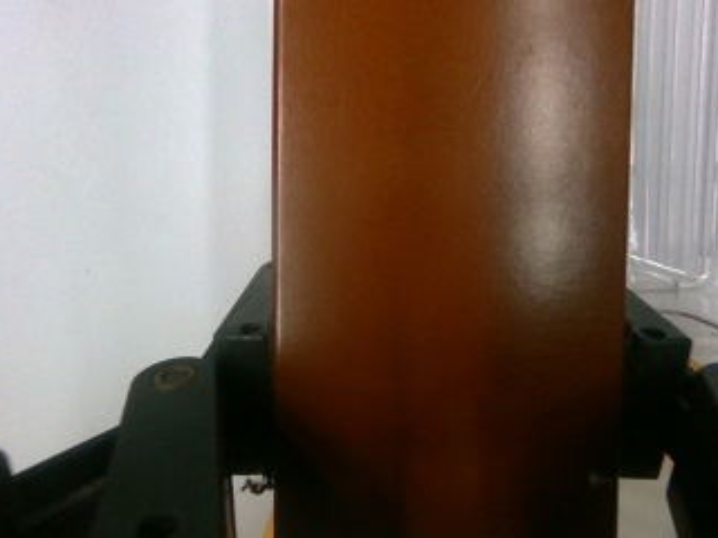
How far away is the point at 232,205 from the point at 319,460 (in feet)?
0.49

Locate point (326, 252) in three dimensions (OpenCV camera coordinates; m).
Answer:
(-0.005, -0.002, 0.072)

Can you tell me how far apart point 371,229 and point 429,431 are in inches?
1.24

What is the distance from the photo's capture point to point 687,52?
7.53 inches

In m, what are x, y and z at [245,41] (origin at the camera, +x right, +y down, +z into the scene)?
(-0.045, -0.092, 0.198)

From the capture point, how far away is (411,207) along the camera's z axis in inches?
2.76

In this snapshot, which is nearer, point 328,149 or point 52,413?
point 328,149

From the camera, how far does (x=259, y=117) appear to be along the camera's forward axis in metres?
0.20

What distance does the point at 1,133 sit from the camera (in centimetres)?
20.8

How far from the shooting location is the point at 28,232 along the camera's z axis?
0.21 meters

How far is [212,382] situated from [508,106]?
5.8 centimetres

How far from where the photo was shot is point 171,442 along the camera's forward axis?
0.06 m

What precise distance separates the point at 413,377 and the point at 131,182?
7.01 inches

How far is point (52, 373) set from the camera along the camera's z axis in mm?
220

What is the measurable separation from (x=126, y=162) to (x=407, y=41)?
0.17 m

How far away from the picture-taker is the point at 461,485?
73 millimetres

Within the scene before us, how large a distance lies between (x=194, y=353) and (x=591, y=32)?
19.5 cm

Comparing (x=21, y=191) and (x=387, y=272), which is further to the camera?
(x=21, y=191)

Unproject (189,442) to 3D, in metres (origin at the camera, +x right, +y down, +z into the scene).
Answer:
(-0.020, 0.021, 0.059)

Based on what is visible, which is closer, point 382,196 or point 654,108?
point 382,196

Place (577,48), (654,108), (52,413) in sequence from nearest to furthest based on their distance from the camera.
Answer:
(577,48) < (654,108) < (52,413)

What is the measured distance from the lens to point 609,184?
6.8cm

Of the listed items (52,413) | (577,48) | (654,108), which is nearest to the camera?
(577,48)
